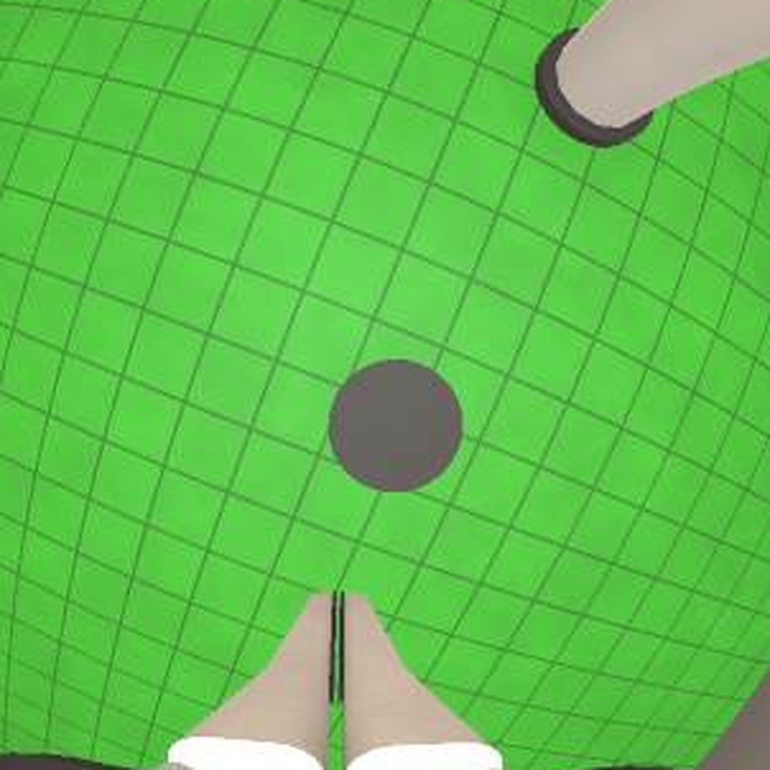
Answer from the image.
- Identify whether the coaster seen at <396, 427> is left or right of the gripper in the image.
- Right.
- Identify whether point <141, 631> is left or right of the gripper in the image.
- Left.
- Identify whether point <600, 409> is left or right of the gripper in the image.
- Right.
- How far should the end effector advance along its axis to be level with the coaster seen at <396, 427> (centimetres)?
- 25.2 cm.
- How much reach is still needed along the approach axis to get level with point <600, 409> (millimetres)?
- 257 mm.
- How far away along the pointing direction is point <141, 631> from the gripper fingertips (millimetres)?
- 245 mm.
